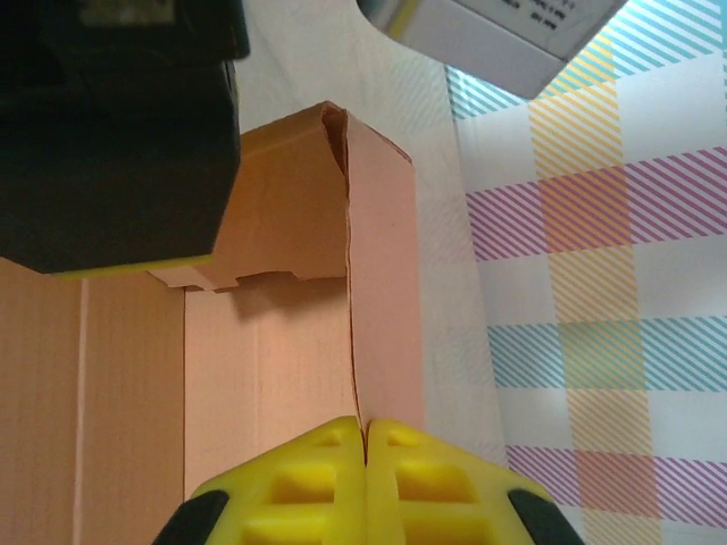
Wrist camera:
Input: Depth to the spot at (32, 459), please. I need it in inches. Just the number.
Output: 4.9
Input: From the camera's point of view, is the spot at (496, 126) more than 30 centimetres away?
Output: yes
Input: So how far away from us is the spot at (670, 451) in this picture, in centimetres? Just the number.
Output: 52.2
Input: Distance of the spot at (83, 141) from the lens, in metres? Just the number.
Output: 0.065
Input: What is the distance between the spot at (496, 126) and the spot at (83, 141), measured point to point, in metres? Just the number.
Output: 0.518
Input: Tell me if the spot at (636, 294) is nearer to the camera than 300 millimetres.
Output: no
